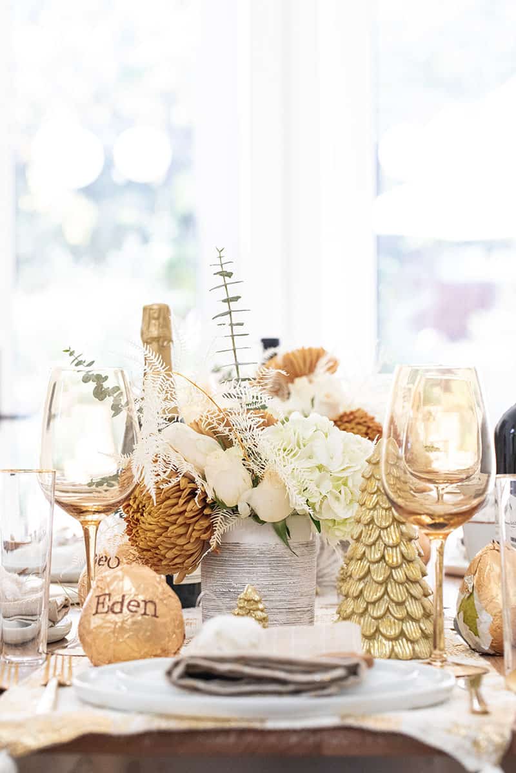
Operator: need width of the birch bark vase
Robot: approximately 0.10 metres
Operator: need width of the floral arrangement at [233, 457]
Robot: approximately 0.27 metres
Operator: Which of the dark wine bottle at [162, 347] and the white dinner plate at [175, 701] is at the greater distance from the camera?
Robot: the dark wine bottle
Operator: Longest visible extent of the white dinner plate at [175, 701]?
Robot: approximately 0.28 metres
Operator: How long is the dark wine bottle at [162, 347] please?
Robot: approximately 0.31 metres
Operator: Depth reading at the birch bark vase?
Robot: approximately 1.37 metres
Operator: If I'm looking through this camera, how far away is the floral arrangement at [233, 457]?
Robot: approximately 1.36 metres
